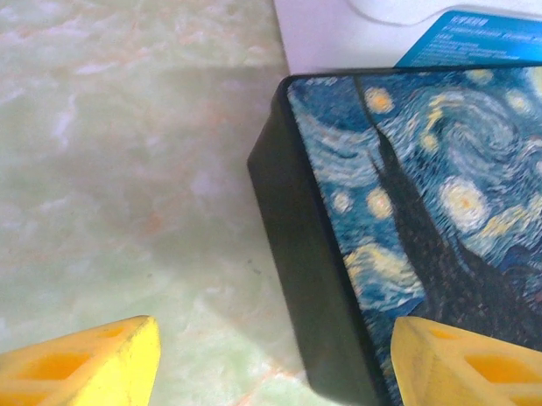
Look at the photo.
Nearer to camera: the point at (x=489, y=327), or the point at (x=119, y=219)? Answer: point at (x=489, y=327)
Nearer to camera: the point at (x=52, y=257), or the point at (x=383, y=399)? Answer: point at (x=383, y=399)
Nearer to camera: the point at (x=438, y=158), or the point at (x=462, y=324)? Answer: point at (x=462, y=324)
If I'm looking through this camera, how far away is the point at (x=497, y=55)? Give it in centimeters. A rough figure will do. Leave out the unit. Answer: 24
how far apart the point at (x=52, y=257) and the point at (x=119, y=219)
Give it in centimeters. A rough figure will do. Leave out the unit. Answer: 4
